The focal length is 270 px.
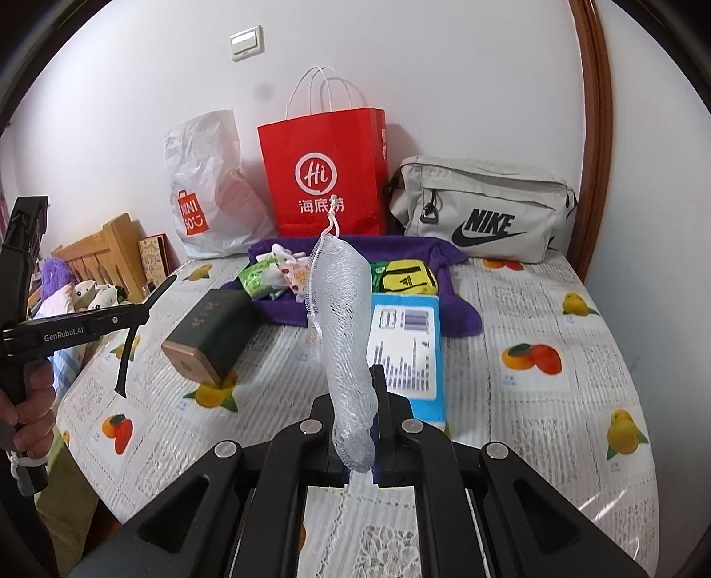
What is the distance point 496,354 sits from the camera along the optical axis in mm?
301

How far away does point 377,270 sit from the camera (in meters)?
0.452

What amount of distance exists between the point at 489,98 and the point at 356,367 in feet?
2.039

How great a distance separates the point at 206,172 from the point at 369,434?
1.832ft

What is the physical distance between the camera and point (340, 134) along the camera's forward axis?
421 mm

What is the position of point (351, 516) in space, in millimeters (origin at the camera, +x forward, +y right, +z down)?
(176, -9, 178)

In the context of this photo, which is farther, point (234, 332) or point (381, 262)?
point (381, 262)

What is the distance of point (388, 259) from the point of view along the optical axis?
0.492m

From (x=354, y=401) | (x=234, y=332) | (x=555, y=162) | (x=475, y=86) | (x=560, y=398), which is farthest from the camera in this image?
(x=555, y=162)

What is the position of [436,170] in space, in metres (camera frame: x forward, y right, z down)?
(0.435, 0.134, -0.233)

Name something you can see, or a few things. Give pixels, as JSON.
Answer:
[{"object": "white mesh net bag", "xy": [342, 311]}]

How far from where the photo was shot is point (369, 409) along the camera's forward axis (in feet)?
0.253

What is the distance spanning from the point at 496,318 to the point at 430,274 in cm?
11.7

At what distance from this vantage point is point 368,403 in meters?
0.078

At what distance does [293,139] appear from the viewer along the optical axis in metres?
0.439

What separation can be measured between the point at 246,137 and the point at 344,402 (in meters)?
0.707

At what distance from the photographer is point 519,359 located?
0.289 m

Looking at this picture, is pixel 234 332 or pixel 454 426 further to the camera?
pixel 234 332
